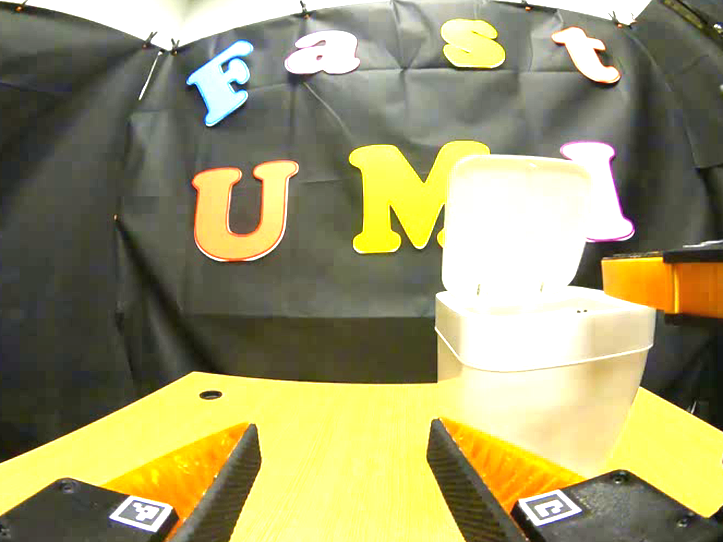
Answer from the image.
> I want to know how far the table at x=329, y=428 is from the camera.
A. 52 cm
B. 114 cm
A
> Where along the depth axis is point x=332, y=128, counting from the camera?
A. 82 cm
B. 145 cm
A
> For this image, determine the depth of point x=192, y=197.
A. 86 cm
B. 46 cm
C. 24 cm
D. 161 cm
A
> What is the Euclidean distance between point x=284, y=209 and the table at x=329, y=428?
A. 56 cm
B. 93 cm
A
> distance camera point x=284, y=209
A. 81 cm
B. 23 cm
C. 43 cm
A
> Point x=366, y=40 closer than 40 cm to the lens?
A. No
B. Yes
A
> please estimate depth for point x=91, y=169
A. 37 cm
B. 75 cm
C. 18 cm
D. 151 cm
B
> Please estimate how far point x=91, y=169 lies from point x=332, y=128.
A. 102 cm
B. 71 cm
B
